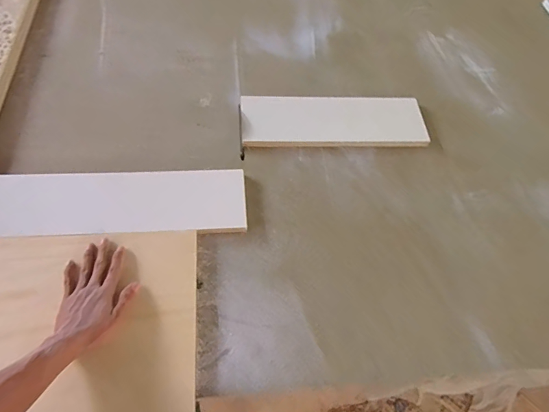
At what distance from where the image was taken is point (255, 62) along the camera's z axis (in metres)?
0.92

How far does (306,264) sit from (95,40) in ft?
2.40

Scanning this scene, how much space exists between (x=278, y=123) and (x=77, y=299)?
1.704ft

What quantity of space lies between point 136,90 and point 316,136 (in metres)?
0.41

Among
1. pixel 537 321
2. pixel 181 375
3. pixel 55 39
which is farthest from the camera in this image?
pixel 55 39

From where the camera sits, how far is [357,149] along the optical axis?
0.84 m

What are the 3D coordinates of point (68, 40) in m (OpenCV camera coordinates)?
(-0.488, -0.392, 0.909)

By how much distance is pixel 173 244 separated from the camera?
68.6cm

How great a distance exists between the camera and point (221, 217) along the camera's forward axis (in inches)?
28.12

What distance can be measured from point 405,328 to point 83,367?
0.50m

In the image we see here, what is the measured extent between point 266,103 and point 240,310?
46.4 cm

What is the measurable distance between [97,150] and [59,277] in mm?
265

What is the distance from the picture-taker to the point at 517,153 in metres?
0.87

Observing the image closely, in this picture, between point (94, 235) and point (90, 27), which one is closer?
point (94, 235)

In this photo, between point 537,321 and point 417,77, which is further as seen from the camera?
point 417,77

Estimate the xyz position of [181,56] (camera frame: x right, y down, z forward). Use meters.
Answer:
(-0.223, -0.357, 0.917)

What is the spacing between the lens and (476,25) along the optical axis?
1.06 meters

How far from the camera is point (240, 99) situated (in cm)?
87.0

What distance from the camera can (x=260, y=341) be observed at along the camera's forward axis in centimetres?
62.9

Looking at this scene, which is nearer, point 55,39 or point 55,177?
point 55,177

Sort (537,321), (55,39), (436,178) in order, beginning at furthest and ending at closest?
(55,39) → (436,178) → (537,321)

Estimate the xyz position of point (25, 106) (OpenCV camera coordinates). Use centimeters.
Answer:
(-53.4, -21.3, 82.0)

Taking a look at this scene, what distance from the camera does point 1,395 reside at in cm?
44.3
